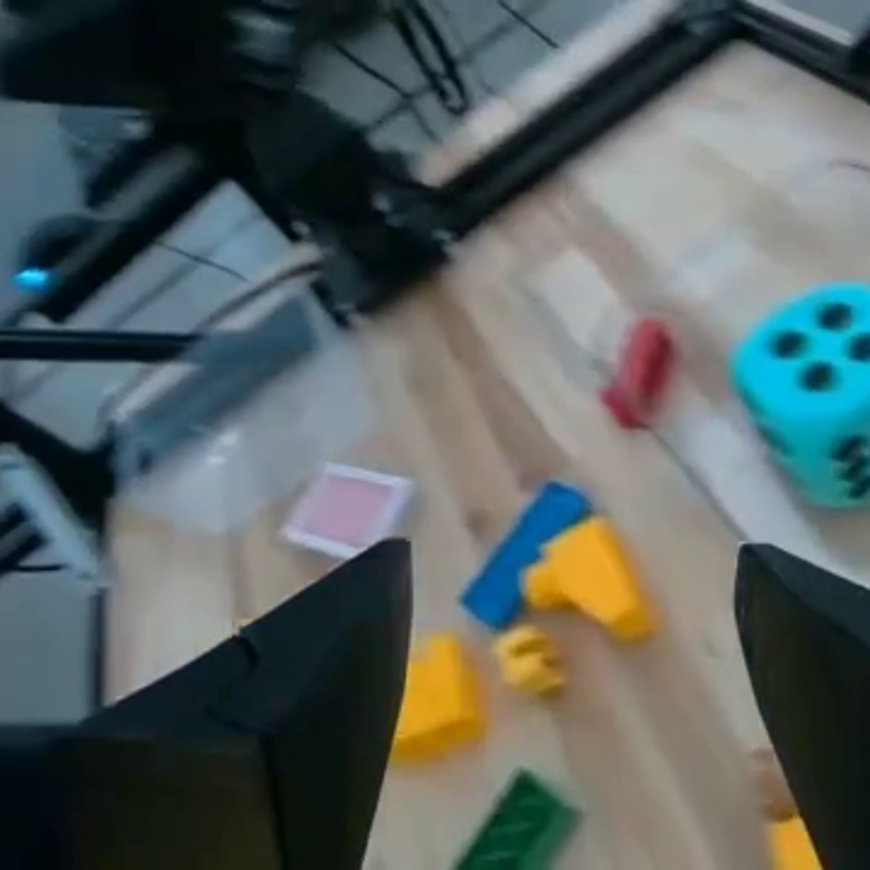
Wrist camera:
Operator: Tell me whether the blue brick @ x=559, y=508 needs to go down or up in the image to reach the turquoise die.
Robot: up
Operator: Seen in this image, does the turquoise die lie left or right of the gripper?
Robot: right
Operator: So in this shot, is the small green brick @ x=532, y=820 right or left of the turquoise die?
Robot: left
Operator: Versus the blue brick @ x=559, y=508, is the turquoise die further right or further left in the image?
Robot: right
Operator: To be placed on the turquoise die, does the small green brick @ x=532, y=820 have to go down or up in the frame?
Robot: up
